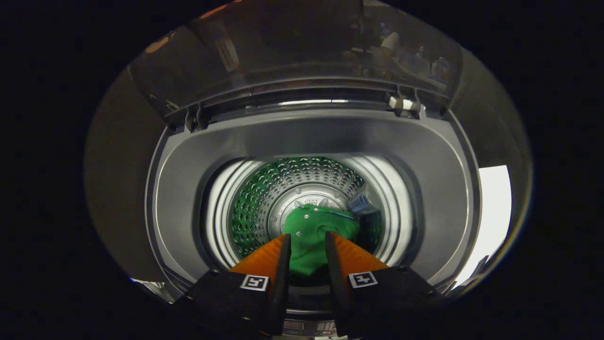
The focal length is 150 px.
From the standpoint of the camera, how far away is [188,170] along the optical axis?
15.1cm

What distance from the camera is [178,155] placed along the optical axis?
0.135 meters

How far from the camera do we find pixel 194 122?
133mm

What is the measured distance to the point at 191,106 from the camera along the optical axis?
120mm

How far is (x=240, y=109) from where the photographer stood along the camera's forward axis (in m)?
0.143

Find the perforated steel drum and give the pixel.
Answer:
[283,182]

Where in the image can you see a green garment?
[317,221]

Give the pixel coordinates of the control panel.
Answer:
(306, 327)

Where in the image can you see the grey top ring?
(424, 189)

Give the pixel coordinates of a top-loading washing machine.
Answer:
[302,134]

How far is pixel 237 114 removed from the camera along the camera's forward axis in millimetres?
140

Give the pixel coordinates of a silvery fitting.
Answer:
(362, 203)
